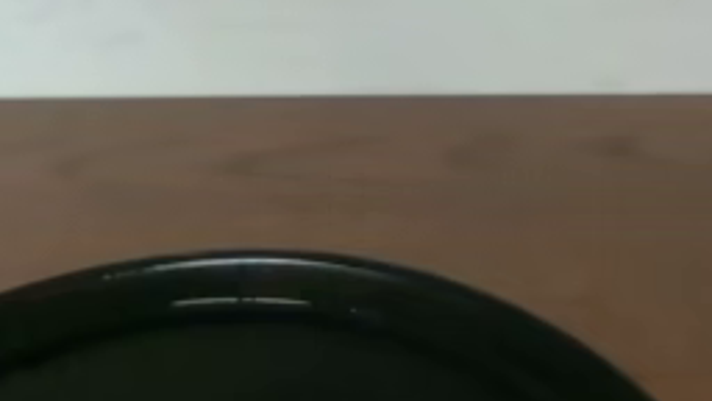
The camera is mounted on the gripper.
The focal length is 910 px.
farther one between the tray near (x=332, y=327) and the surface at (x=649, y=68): surface at (x=649, y=68)
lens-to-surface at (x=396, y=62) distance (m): 0.600
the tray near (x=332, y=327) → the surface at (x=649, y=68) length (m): 0.328
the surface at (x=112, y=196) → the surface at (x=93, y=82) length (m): 0.153
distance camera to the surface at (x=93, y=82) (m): 0.622
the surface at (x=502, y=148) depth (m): 0.530
